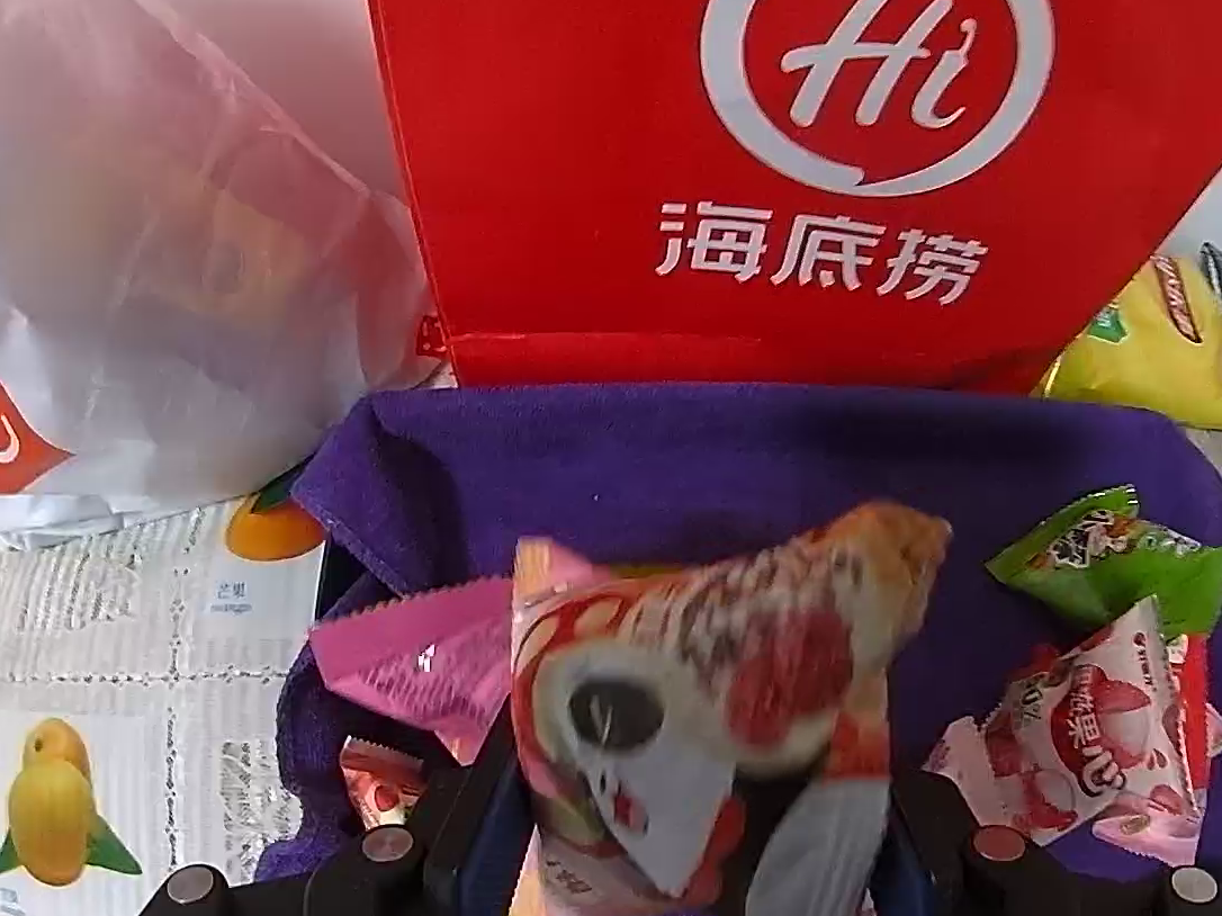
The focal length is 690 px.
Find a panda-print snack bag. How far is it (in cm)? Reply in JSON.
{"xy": [702, 720], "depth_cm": 8.4}
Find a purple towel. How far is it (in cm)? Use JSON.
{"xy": [428, 487], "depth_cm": 21.4}
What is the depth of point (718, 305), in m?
0.198
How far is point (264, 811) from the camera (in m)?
0.176
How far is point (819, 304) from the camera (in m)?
0.198
